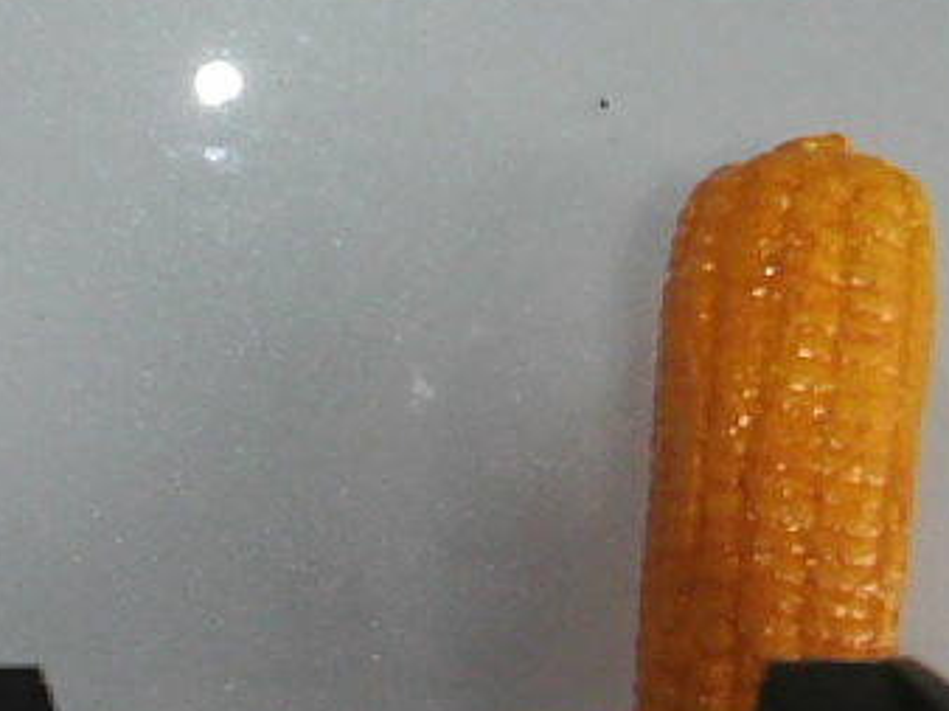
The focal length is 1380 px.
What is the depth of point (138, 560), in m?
0.266
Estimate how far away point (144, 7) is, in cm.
30.1
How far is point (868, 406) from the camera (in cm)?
21.7
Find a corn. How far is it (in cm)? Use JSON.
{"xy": [795, 302], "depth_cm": 22.0}
